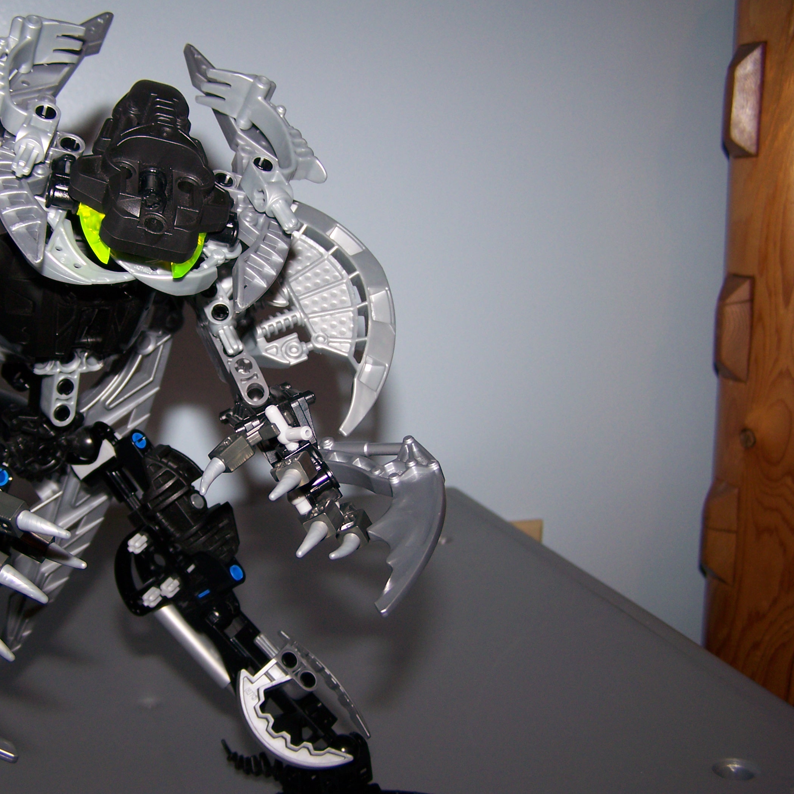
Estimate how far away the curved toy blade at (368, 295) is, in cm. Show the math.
Endpoints: (294, 203), (368, 412)
Physical size ≈ 6.3 cm
Apparent size = √((368 − 294)² + (412 − 203)²) = 222 px
Focal length ≈ 1180 px
Distance = focal length × physical size / apparent size = 1180 × 6.3 / 222 = 33.5 cm
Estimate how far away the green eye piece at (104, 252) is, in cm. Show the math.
Endpoints: (76, 212), (204, 244)
Physical size ≈ 3.3 cm
Apparent size = √((204 − 76)² + (244 − 212)²) = 132 px
Distance = focal length × physical size / apparent size = 1180 × 3.3 / 132 = 29.5 cm
